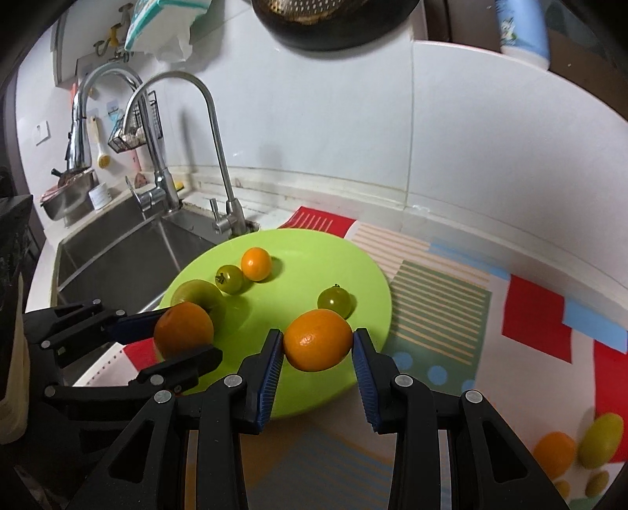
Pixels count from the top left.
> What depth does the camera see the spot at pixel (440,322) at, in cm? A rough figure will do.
19 centimetres
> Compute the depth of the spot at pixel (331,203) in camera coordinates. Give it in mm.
323 millimetres
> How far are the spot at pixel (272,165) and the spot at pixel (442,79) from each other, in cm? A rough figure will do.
29 centimetres
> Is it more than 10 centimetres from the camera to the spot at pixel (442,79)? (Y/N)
Y
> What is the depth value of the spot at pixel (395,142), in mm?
236 millimetres
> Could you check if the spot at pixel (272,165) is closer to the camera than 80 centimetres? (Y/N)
Y
